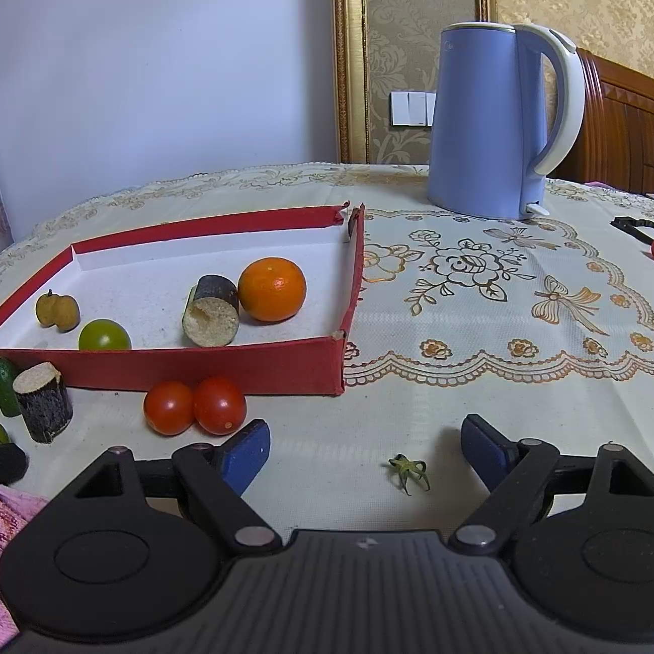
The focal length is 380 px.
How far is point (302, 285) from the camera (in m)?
0.226
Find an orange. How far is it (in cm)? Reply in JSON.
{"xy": [270, 289], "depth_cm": 21.5}
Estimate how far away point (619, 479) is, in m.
0.073
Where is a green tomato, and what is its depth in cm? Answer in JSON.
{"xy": [100, 334], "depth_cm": 17.8}
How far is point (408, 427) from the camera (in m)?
0.164
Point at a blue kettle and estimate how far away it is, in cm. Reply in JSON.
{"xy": [491, 157], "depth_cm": 35.2}
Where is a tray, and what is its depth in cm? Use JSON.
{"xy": [134, 277], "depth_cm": 29.3}
